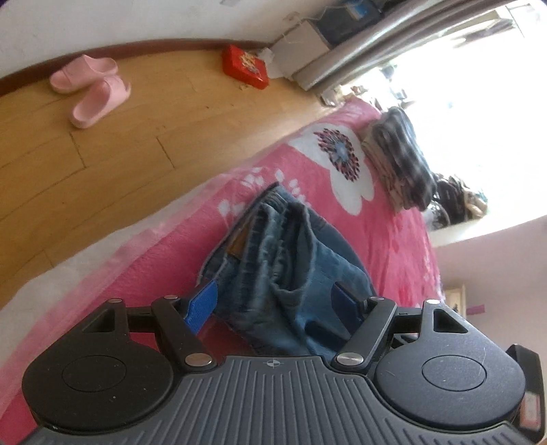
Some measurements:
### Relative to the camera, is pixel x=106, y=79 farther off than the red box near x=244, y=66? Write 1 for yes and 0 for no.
0

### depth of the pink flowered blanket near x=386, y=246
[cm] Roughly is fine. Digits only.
54

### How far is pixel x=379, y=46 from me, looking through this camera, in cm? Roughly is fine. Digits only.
116

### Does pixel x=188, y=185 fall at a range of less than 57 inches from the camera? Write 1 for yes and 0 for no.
1

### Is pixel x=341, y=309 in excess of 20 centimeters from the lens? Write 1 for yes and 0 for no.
0

